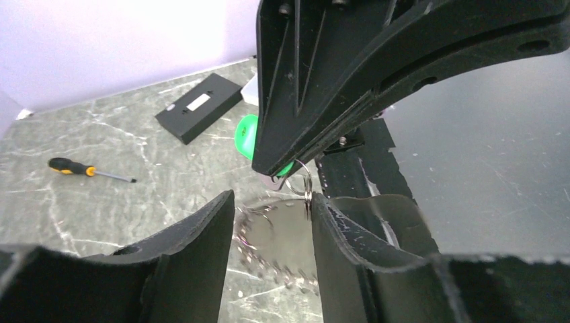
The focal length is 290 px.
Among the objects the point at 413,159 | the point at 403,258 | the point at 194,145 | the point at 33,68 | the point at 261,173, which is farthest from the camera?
the point at 33,68

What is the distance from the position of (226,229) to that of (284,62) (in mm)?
79

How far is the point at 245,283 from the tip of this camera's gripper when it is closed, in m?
0.271

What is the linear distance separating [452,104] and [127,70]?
728mm

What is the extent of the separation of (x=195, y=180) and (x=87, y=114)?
1.271ft

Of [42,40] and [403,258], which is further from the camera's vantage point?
[42,40]

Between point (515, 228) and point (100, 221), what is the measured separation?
0.604 m

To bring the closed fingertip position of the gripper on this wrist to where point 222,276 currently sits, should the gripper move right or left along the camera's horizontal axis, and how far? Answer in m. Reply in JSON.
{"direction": "left", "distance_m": 0.020}

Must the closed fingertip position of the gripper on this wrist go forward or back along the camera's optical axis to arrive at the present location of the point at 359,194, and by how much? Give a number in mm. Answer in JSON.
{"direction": "forward", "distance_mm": 269}

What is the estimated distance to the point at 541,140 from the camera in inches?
16.32

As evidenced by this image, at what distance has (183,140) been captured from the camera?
0.540m

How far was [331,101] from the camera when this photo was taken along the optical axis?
4.17 inches

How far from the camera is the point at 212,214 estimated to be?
0.108 metres

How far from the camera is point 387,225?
38.3cm

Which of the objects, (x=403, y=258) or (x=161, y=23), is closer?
(x=403, y=258)

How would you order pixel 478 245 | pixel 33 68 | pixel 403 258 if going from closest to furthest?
pixel 403 258, pixel 478 245, pixel 33 68

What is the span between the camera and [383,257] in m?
0.069

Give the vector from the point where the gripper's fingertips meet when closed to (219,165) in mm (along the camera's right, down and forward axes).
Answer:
(-106, -13, 354)

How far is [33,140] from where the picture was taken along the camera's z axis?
0.654 metres

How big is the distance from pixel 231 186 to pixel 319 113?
38.0 cm

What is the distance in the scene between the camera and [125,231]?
0.460 meters

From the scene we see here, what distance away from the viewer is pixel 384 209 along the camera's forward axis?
1.303ft

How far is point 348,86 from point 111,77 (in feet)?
2.629

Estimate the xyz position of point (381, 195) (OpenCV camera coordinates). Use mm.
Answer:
(137, 45, 409)

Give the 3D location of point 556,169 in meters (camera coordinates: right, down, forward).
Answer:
(0.365, 0.009, 0.386)

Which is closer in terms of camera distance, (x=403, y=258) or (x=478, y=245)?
(x=403, y=258)

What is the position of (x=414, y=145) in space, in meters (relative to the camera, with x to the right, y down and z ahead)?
(0.202, -0.028, 0.450)
